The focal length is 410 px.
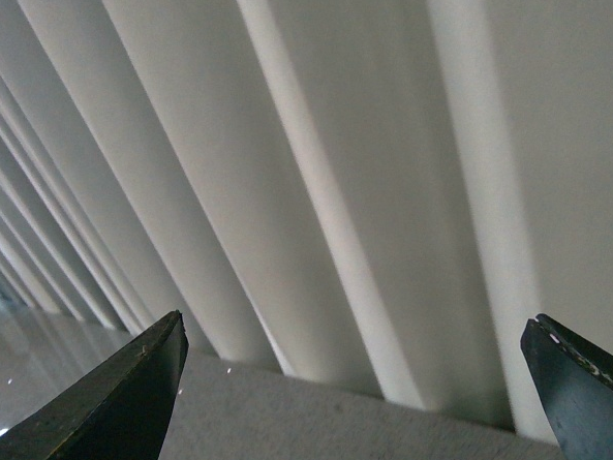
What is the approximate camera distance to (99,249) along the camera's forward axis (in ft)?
2.233

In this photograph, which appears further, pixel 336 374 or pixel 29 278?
pixel 29 278

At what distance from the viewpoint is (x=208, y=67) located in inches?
14.92

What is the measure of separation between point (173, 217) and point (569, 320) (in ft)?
1.448

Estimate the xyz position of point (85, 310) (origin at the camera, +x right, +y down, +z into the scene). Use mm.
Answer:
(-529, 193, 984)

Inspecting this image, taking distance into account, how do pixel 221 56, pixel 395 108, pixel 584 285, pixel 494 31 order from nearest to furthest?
pixel 494 31 → pixel 584 285 → pixel 395 108 → pixel 221 56

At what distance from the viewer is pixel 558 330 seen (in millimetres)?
87

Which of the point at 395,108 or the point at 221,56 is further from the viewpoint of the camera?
the point at 221,56

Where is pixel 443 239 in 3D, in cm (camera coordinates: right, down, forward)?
(12.6, 0.8, 37.4)

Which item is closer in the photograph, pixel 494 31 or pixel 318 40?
pixel 494 31

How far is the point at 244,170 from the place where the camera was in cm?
41.9

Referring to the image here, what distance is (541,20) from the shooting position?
205 millimetres

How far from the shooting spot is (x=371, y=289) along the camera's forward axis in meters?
0.370

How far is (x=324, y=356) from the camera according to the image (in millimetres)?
521

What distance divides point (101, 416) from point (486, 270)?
11.22 inches

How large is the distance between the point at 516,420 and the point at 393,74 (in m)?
0.323

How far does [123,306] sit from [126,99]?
460 mm

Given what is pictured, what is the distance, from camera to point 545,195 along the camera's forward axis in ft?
0.802

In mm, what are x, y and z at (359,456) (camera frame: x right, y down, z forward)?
(52, 223, 400)

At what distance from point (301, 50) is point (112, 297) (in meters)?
0.664

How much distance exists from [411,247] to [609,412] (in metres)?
0.298

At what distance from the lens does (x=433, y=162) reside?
34.4 cm

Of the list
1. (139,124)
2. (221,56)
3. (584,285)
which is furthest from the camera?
(139,124)
